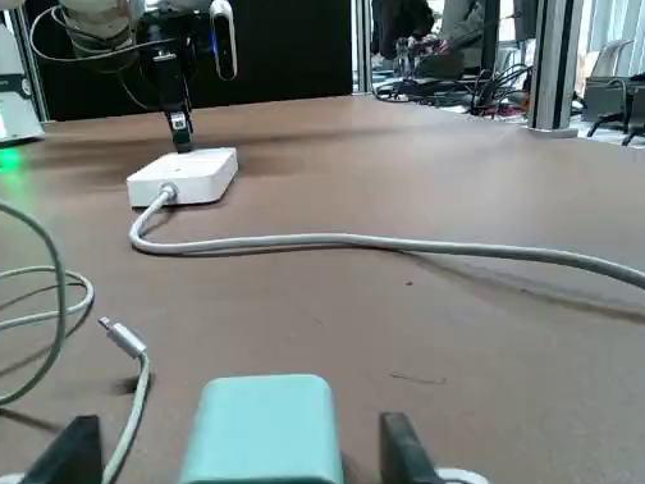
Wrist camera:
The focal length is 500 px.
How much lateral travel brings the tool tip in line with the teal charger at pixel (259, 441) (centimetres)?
Right 0.5 centimeters
